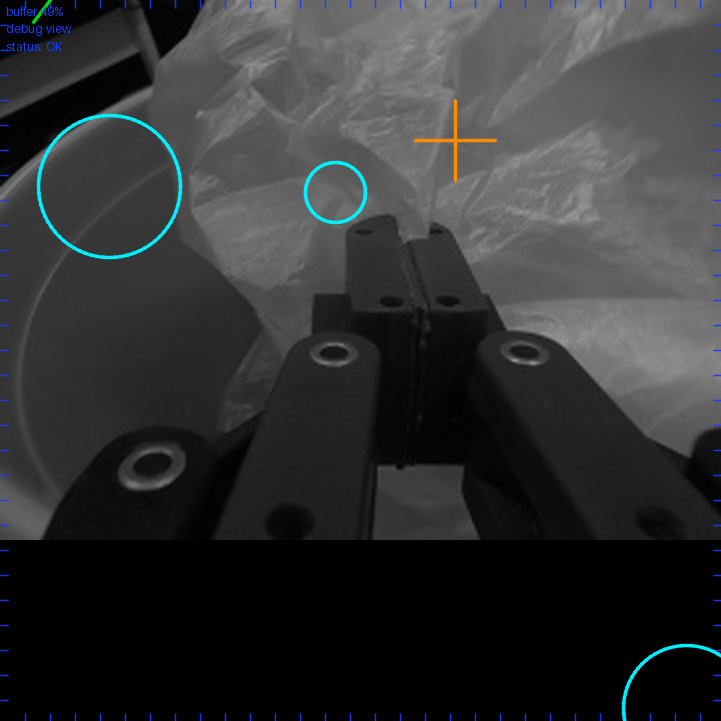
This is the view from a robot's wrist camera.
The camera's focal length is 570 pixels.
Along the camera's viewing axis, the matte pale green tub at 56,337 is 19 cm out.
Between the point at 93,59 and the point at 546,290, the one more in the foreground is the point at 546,290.
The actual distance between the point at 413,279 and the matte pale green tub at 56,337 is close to 15 cm.
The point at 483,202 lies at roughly 14 cm from the camera.
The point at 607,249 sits 14 cm from the camera.
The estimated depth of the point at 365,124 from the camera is 14 cm.
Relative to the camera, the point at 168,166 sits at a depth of 24 cm.
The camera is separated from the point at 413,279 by 9 cm.
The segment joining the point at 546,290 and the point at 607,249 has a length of 2 cm.
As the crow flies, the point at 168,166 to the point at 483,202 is 15 cm.
